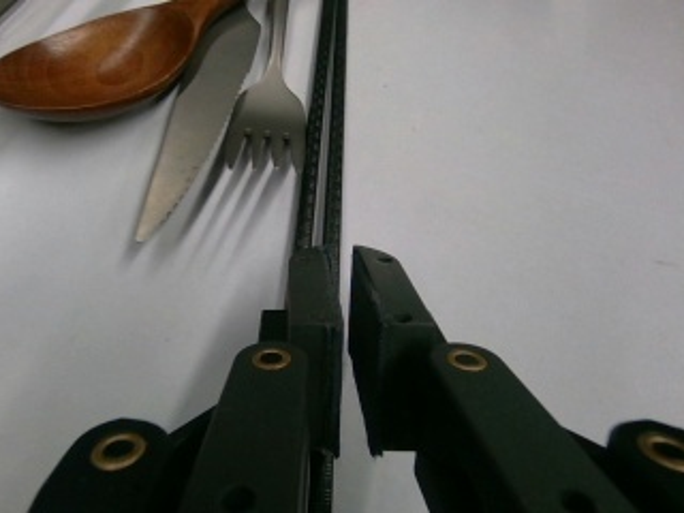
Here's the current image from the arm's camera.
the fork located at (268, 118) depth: 6 inches
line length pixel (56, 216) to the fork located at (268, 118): 3 inches
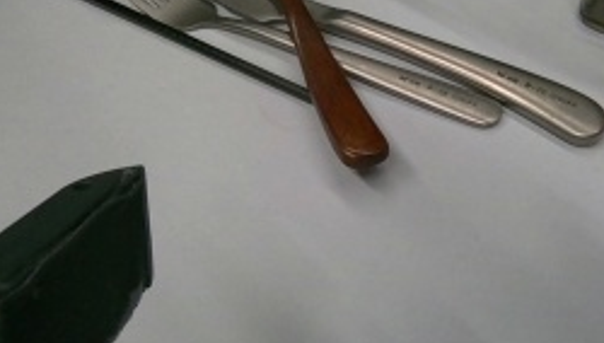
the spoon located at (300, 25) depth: 8 inches
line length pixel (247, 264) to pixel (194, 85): 3 inches
